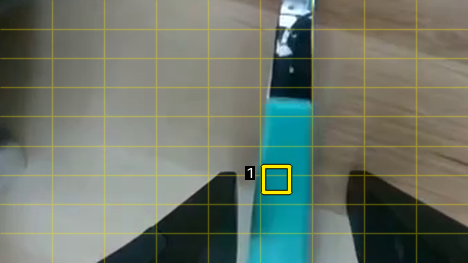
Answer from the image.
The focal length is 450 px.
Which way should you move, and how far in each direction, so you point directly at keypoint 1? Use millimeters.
6mm left / 2mm up
